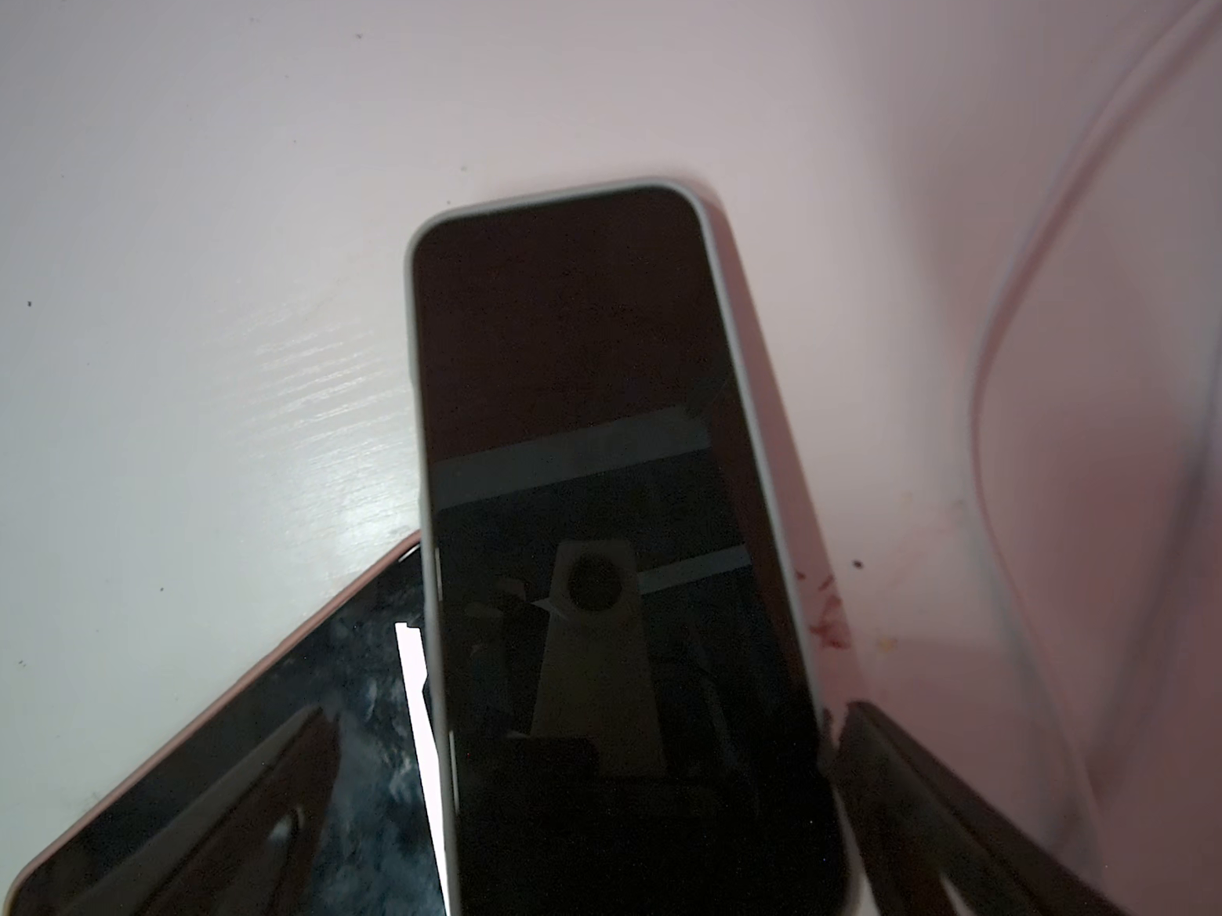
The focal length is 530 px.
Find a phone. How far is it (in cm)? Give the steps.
Location: (647, 571)
Edge pixels: (424, 572), (783, 542)
Size in pixels = sqrt((783 - 424)^2 + (572 - 542)^2) = 360 px
Actual size ≈ 8.0 cm
Distance = focal length * actual size / size in pixels = 530 * 8.0 / 360 = 11.8 cm
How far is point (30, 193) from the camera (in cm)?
17.6
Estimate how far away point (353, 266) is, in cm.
15.2
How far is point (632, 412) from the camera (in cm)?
12.3
